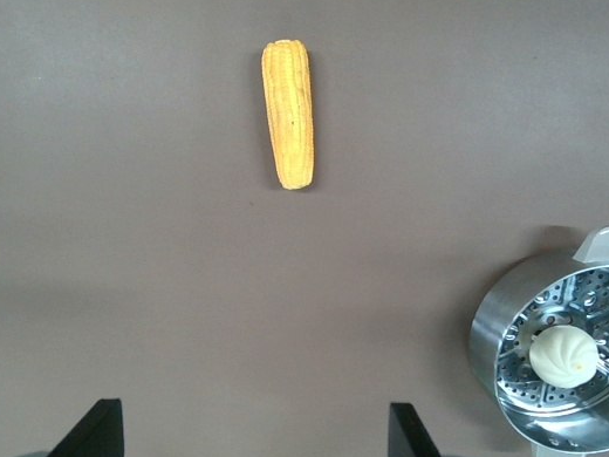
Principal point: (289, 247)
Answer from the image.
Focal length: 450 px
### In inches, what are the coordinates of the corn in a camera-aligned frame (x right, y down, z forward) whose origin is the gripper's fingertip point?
(0.4, -8.0, 12.4)

